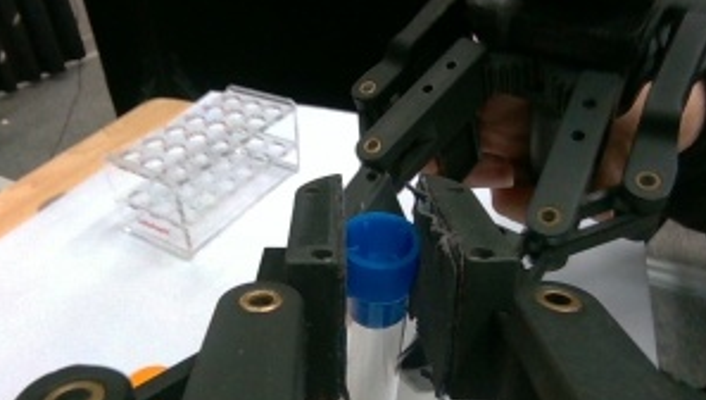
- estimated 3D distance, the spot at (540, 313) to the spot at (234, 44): 51.5 in
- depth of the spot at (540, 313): 2.7 in
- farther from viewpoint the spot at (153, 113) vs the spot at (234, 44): the spot at (234, 44)
